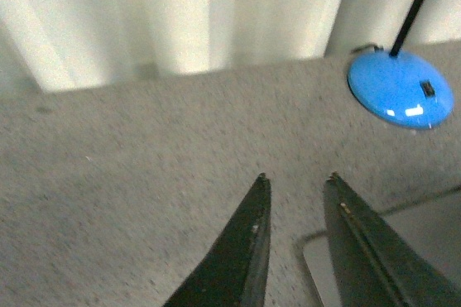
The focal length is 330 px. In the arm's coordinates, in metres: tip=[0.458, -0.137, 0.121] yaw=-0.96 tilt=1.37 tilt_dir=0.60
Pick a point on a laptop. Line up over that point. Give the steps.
Laptop: pixel (447, 244)
Where the gripper would land: below the picture
Error right in the picture ~ 0.174 m
Error up in the picture ~ 0.081 m
Picture right, in the arm's axes = (cos(yaw), sin(yaw)) = (cos(-0.96), sin(-0.96)) = (0.574, -0.819)
Picture up, in the arm's axes = (-sin(yaw), cos(yaw)) = (0.819, 0.574)
Move = error right * picture right + error up * picture up = 0.174 * (0.574, -0.819) + 0.081 * (0.819, 0.574) = (0.166, -0.096) m
Target = tip + move = (0.458, -0.137) + (0.166, -0.096) = (0.624, -0.233) m
Length of the move = sqrt(0.166**2 + (-0.096)**2) = 0.192 m
Lined up before moving (within 0.02 m)? 0.192 >= 0.02, so no
